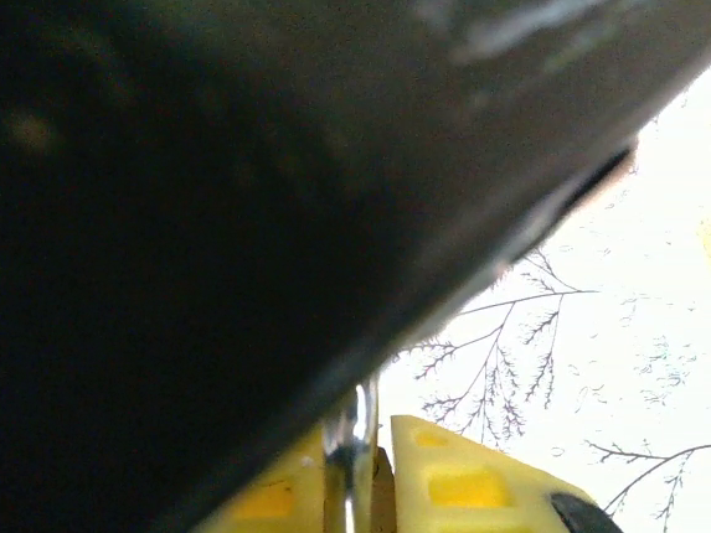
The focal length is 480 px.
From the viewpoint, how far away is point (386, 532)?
86 millimetres

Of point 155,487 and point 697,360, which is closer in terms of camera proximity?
point 155,487

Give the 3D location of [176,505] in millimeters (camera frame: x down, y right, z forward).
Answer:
(31, -24, 63)

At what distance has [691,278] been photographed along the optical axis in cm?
18.1

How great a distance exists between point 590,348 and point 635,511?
0.160ft

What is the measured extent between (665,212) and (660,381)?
0.064 metres

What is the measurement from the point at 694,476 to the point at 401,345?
0.119m

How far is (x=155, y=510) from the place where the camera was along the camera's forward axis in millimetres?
62

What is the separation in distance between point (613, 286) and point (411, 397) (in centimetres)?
8.7

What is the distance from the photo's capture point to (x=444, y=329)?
0.123 m

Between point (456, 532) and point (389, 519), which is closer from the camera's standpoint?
point (456, 532)

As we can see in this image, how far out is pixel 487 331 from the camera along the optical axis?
12.9 cm

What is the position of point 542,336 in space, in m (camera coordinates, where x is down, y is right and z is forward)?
(0.020, 0.054, 0.139)

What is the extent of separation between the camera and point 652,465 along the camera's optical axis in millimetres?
149

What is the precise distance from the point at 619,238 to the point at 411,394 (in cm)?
10.1

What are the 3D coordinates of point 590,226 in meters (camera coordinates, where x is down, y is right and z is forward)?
(-0.013, 0.077, 0.159)

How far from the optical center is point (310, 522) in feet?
0.218

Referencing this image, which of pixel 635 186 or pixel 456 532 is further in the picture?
pixel 635 186

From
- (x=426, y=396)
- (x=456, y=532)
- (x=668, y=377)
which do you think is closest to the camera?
(x=456, y=532)

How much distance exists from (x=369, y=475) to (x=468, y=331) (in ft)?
0.161

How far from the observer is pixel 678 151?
0.195 m

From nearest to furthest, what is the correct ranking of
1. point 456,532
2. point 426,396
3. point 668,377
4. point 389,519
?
point 456,532
point 389,519
point 426,396
point 668,377

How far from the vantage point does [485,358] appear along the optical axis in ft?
0.417
